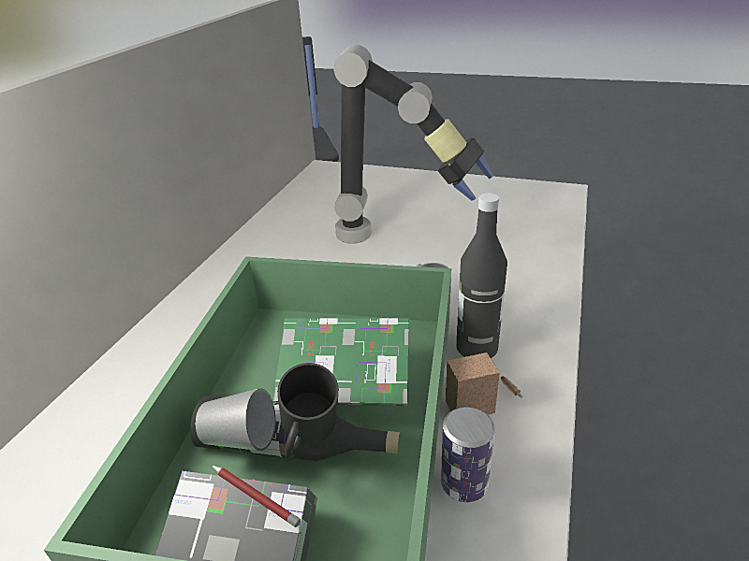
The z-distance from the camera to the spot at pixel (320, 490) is 773 mm.
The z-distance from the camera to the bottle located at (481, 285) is 889 mm.
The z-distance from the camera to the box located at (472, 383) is 826 mm.
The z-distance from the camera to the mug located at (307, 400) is 791 mm.
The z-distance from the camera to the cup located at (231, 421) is 716 mm.
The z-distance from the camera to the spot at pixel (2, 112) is 784 mm.
